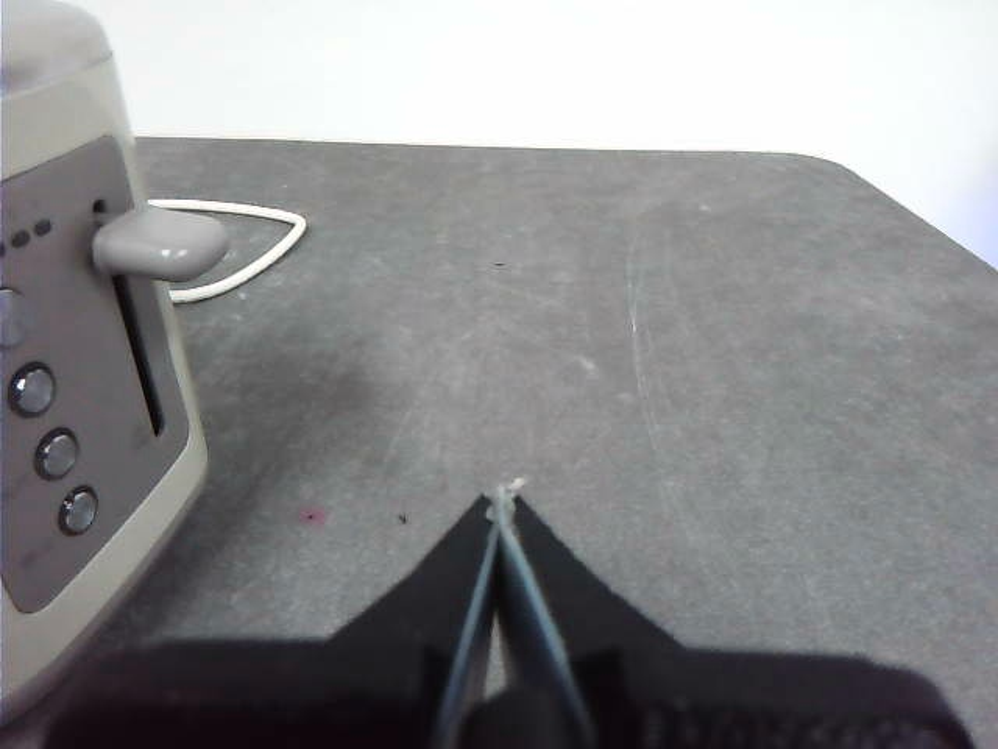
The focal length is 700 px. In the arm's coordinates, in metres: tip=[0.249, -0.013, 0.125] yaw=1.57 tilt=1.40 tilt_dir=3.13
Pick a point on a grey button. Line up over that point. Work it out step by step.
Grey button: pixel (56, 453)
Where the gripper would land: below the image
Gap right in the image ≈ -0.120 m
Gap up in the image ≈ 0.049 m
Image right, in the arm's axes = (cos(yaw), sin(yaw)) = (cos(1.57), sin(1.57)) = (0.001, 1.000)
Image up, in the arm's axes = (-sin(yaw), cos(yaw)) = (-1.000, 0.001)
Move = gap right * image right + gap up * image up = -0.120 * (0.001, 1.000) + 0.049 * (-1.000, 0.001) = (-0.049, -0.120) m
Goal = tip + move = (0.249, -0.013) + (-0.049, -0.120) = (0.200, -0.133) m
Distance to move = sqrt((-0.049)^2 + (-0.120)^2) = 0.130 m
Lined up to begin with (within 0.02 m)? 0.130 >= 0.02, so no
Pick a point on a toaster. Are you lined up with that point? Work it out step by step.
Toaster: pixel (102, 440)
Where the gripper would land: below the image
Gap right in the image ≈ -0.117 m
Gap up in the image ≈ 0.065 m
Image right, in the arm's axes = (cos(yaw), sin(yaw)) = (cos(1.57), sin(1.57)) = (0.001, 1.000)
Image up, in the arm's axes = (-sin(yaw), cos(yaw)) = (-1.000, 0.001)
Move = gap right * image right + gap up * image up = -0.117 * (0.001, 1.000) + 0.065 * (-1.000, 0.001) = (-0.065, -0.117) m
Goal = tip + move = (0.249, -0.013) + (-0.065, -0.117) = (0.184, -0.130) m
Distance to move = sqrt((-0.065)^2 + (-0.117)^2) = 0.134 m
Lined up (within 0.02 m)? 0.134 >= 0.02, so no
